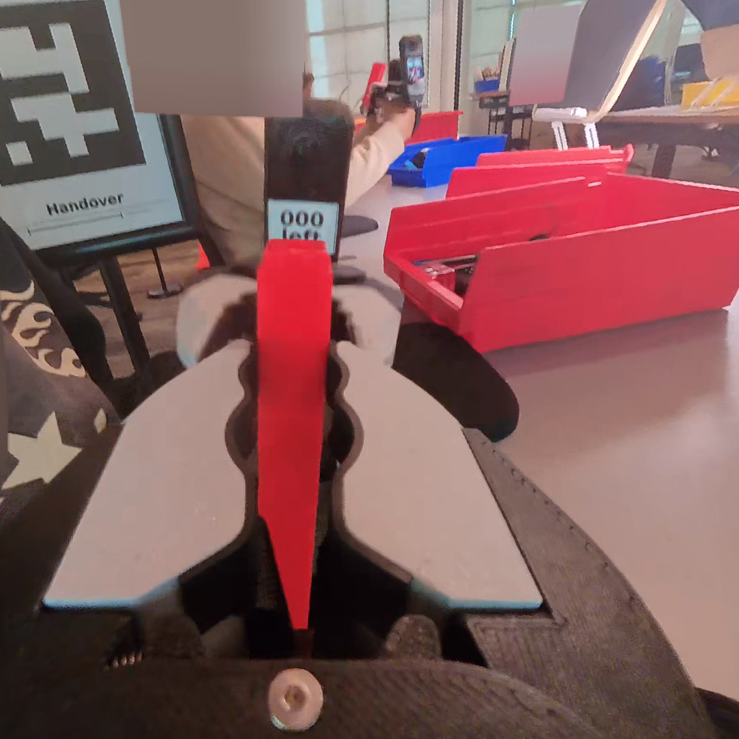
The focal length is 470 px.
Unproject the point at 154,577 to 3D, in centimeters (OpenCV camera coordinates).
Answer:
(-3.1, 2.9, 6.1)

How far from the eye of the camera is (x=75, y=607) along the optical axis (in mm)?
56

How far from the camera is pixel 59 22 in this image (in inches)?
16.37

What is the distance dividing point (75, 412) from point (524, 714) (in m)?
0.26

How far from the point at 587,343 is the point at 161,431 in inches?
17.64

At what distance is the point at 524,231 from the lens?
632 millimetres

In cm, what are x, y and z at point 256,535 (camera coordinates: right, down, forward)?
(-2.0, 2.8, 7.7)

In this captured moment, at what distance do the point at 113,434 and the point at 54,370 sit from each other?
0.721 feet

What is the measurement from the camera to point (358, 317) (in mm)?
171

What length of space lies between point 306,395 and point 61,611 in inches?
3.31

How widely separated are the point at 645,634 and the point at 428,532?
0.03 meters

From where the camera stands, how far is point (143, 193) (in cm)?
50.1

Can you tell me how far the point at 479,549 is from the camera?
7.4cm

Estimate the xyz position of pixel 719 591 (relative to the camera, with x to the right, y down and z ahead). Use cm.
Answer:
(15.8, 10.4, 24.6)

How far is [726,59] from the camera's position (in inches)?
98.17

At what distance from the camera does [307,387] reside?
0.434 ft

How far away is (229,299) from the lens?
0.559 ft
